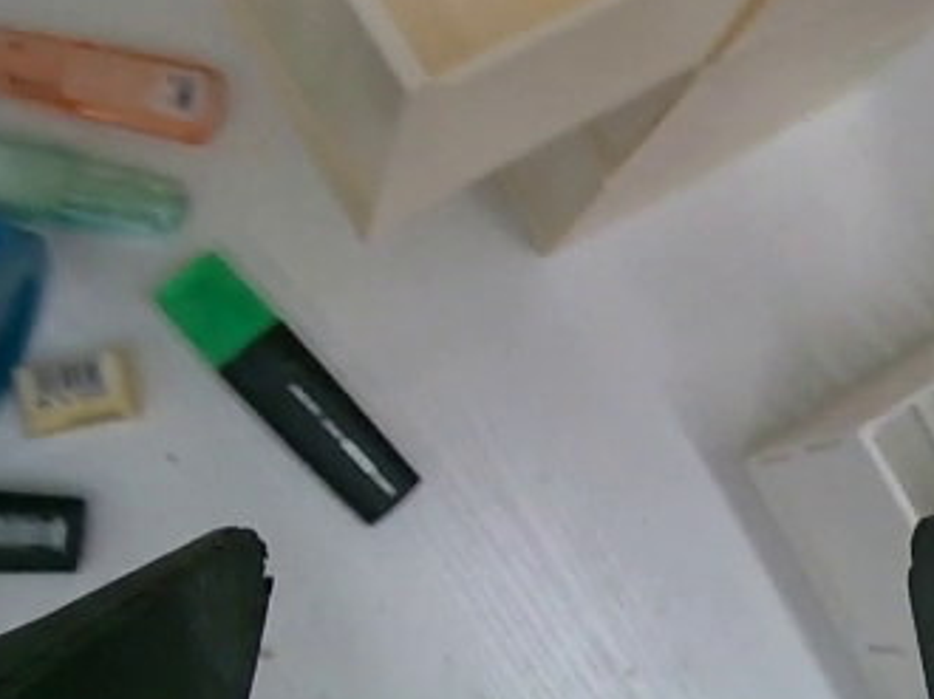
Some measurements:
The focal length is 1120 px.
### What depth does the camera see the small eraser at column 63, row 394 at? I need it in metres.
0.347 m

### What depth does the camera see the orange case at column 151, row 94 at? I need it in metres.
0.369 m

### How far sideways must you move the gripper to be aligned with the orange case? I need it in metres.
left: 0.151 m

### Left/right offset of the small eraser at column 63, row 394 with respect to the end effector? I need it in metres.
left: 0.169 m

